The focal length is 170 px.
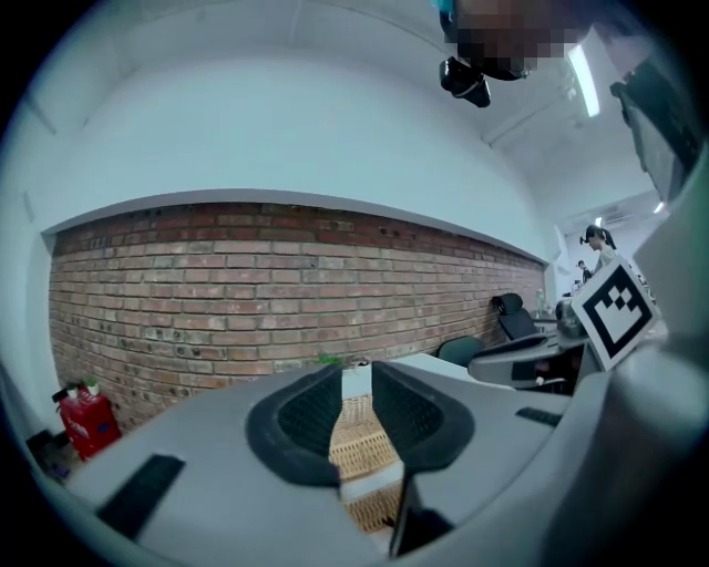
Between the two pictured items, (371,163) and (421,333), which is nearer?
(371,163)

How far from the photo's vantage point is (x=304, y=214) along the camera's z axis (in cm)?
66.6

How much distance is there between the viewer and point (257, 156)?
48.3cm

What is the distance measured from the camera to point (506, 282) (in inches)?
47.46

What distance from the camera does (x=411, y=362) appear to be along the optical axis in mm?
683

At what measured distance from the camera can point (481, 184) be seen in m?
1.015

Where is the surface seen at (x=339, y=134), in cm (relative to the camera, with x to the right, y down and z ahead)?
(-6.8, -67.2, 61.1)

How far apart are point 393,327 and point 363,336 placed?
0.502 ft

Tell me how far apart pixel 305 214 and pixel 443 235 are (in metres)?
0.808

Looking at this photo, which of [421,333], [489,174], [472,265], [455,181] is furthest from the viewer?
[489,174]

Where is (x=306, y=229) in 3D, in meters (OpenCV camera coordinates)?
(-0.200, -0.220, 0.664)

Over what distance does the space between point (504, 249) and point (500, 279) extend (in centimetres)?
35.6

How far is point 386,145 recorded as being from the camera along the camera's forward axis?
27.42 inches

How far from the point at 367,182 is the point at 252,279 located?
0.597 m

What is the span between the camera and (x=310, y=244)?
66.4 cm

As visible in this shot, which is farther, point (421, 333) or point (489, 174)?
point (489, 174)

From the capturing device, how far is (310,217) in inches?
26.59
